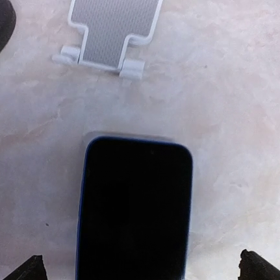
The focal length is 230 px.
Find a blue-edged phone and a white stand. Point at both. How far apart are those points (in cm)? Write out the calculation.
Blue-edged phone: pixel (133, 226), depth ≈ 13.9 cm
White stand: pixel (114, 33), depth ≈ 15.0 cm
Offset in the image plane ≈ 13.5 cm
Depth offset = 15.0 - 13.9 = 1.1 cm
Straight-line distance = √(offset in the image plane² + depth offset²) = √(13.5² + 1.1²) = 13.5 cm
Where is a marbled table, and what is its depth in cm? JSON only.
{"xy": [257, 129], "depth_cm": 17.7}
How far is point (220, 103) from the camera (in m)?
0.177
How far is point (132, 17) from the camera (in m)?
0.143
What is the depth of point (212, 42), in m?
0.192
